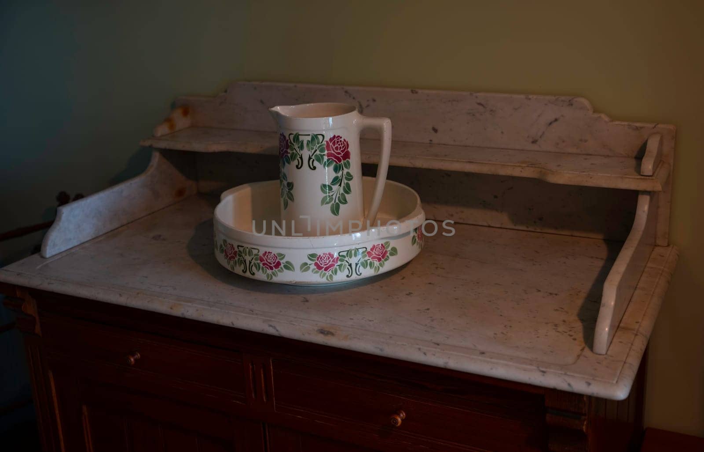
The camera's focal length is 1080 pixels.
To pick up the white ceramic pitcher, how wide is it across? Maybe 0.19 m.
Report the longest visible dimension of the pitcher handle. I make the pitcher handle about 0.19 m.
I'd like the real length of the wooden drawer located at (418, 410), please. 0.44 m or so.
Measure longest side of the marble shelf located at (449, 156). I'd say 0.99 m.
distance from the wooden drawer located at (418, 410) to the white ceramic pitcher located at (327, 167)? Roughly 0.45 m in a straight line.
Please tell me whether the wooden drawer located at (418, 410) or the marble shelf located at (449, 156) is farther from the camera. The marble shelf is further away.
